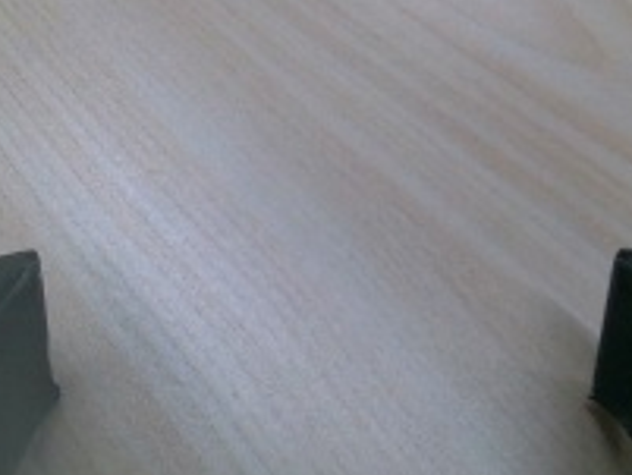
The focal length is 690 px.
Q: The point at [375, 357] is how far from the camera? Report lengths in mm. Reply in plain English.
A: It's about 106 mm away.
Q: The point at [1, 212] is how far from the camera? Report lengths in mm. Reply in plain English.
A: It's about 114 mm away.
Q: The point at [410, 432] is how far from the camera? Report lengths in mm. Reply in plain English.
A: It's about 100 mm away.
Q: The point at [492, 407] is how far from the camera? Report lengths in mm. Reply in plain English.
A: It's about 103 mm away.
Q: The point at [218, 155] is how far from the camera? Report lengths in mm. Reply in plain English.
A: It's about 122 mm away.
Q: The point at [498, 102] is how far from the camera? Report lengths in mm. Reply in plain English.
A: It's about 131 mm away.
